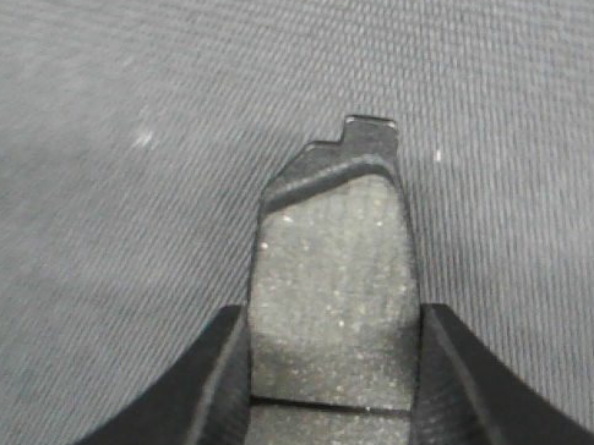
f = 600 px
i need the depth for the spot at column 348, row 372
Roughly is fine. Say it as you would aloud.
Eleven centimetres.
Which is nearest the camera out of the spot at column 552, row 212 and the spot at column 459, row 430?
The spot at column 459, row 430.
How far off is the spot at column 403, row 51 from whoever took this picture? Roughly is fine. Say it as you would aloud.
Thirteen centimetres.
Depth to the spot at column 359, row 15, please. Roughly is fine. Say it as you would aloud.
Fourteen centimetres.
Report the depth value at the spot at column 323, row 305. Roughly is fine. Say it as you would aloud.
Eleven centimetres.
